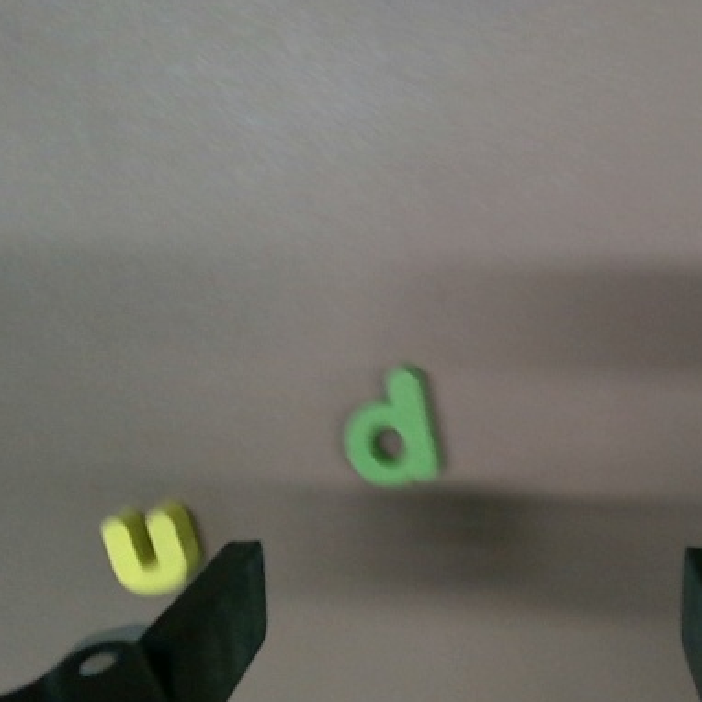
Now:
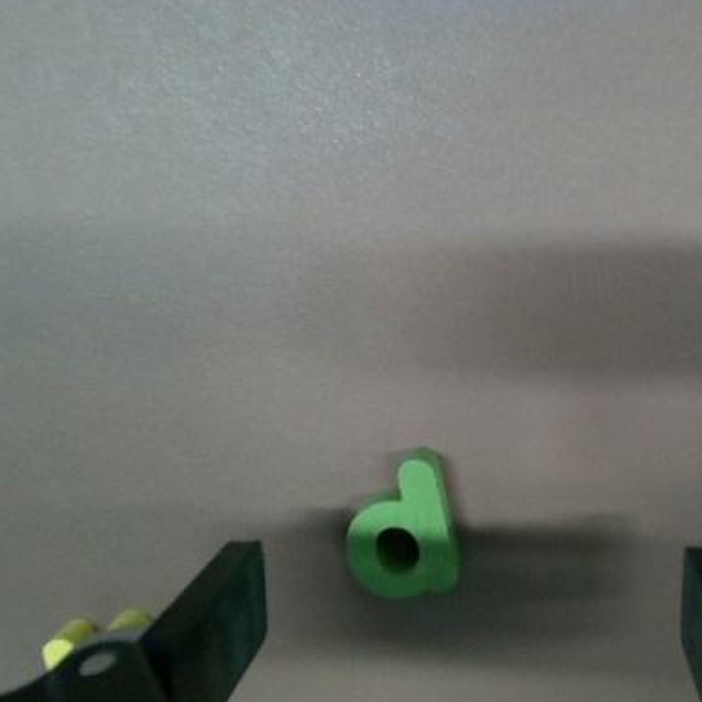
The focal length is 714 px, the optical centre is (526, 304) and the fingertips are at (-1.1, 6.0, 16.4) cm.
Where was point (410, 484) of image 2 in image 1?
[396, 389]
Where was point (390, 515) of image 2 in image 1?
[379, 414]
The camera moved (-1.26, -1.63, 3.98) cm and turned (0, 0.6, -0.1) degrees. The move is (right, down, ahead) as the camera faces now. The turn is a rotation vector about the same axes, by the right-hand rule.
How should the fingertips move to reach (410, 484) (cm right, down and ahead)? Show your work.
In image 1: (396, 389)
Lens distortion: small
Corrected for the turn = (396, 389) rotated by (0, -0.6, 0.1) degrees = (388, 389)
Disparity in y = 389 - 484 = -95 px
Pixels from centre = 389 - 304 = 85 px
Depth = (focal length · move down - pixels from centre · move ahead) / disparity = (714 · (-1.63) - 85 · 3.98) / (-95) = (-1163.82 - 338.3) / (-95) = -1502.12 / (-95) = 15.8 cm
Right of the camera = (x - centre x) · depth / focal length = (410 - 526) · 15.8 / 714 = -2.6 cm
Down from the camera = (y - centre y) · depth / focal length = (484 - 304) · 15.8 / 714 = 4.0 cm
From the fingertips = (right, down, depth) - fingertips = (-2.6, 4.0, 15.8) - (-1.1, 6.0, 16.4) = (-1.5, -2.0, -0.6) cm
Between the fingers? no
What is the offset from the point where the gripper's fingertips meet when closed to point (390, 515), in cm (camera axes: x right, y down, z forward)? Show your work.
In image 1: (379, 414)
Lens distortion: small
Corrected for the turn = (379, 414) rotated by (0, -0.6, 0.1) degrees = (371, 414)
Disparity in y = 414 - 515 = -101 px
Pixels from centre = 414 - 304 = 110 px
Depth = (focal length · move down - pixels from centre · move ahead) / disparity = (714 · (-1.63) - 110 · 3.98) / (-101) = (-1163.82 - 437.8) / (-101) = -1601.62 / (-101) = 15.9 cm
Right of the camera = (x - centre x) · depth / focal length = (390 - 526) · 15.9 / 714 = -3.0 cm
Down from the camera = (y - centre y) · depth / focal length = (515 - 304) · 15.9 / 714 = 4.7 cm
From the fingertips = (right, down, depth) - fingertips = (-3.0, 4.7, 15.9) - (-1.1, 6.0, 16.4) = (-1.9, -1.3, -0.5) cm
Between the fingers? maybe
